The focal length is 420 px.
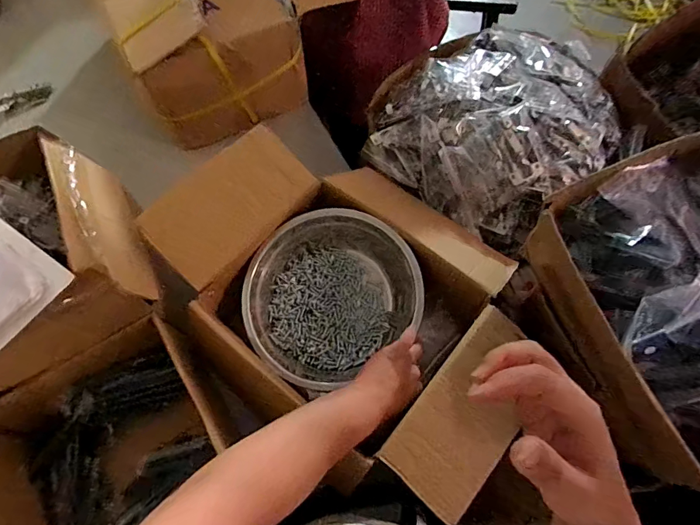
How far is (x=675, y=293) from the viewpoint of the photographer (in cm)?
42.4

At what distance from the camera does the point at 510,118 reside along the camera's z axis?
0.65m

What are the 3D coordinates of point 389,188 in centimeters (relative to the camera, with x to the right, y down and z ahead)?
(6.7, -12.5, 71.2)

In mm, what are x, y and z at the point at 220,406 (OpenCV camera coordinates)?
(-180, 200, 583)

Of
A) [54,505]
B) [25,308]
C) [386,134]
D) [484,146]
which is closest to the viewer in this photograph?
[25,308]

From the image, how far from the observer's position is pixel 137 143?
901 millimetres

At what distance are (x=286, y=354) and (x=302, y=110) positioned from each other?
482 millimetres

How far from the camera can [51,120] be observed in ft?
2.85

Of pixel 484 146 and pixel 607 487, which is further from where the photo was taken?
pixel 484 146

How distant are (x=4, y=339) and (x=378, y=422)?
38.8cm

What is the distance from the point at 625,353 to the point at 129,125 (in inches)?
38.07

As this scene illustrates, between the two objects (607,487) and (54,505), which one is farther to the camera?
(54,505)

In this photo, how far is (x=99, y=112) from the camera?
876 millimetres

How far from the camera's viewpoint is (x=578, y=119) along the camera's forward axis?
0.74 m

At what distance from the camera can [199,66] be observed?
69.0 centimetres

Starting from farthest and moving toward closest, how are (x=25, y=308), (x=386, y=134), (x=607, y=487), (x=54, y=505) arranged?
(x=386, y=134)
(x=54, y=505)
(x=25, y=308)
(x=607, y=487)

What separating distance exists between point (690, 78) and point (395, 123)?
676mm

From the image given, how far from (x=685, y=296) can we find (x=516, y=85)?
43.3 cm

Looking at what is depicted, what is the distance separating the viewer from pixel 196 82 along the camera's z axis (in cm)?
70.3

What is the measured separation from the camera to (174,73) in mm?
682

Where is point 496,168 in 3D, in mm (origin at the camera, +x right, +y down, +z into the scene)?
(224, -144, 642)

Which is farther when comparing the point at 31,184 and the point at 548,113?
the point at 548,113

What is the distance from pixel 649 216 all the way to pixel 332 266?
41.1 cm
